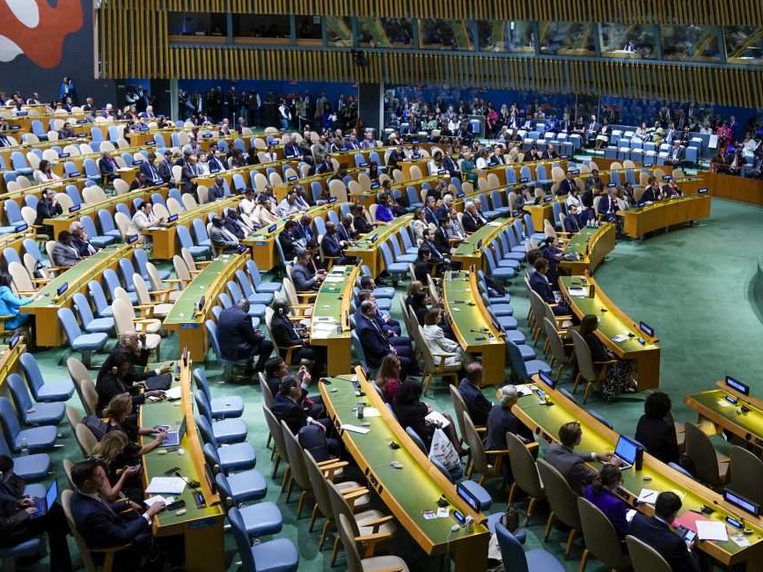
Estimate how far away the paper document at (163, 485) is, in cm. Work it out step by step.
Edges: (148, 485), (186, 485)
Physical size ≈ 29.0 cm
Apparent size = 186 - 148 = 38 px
Focal length ≈ 920 px
Distance = focal length · physical size / apparent size = 920 · 29.0 / 38 = 702.1 cm
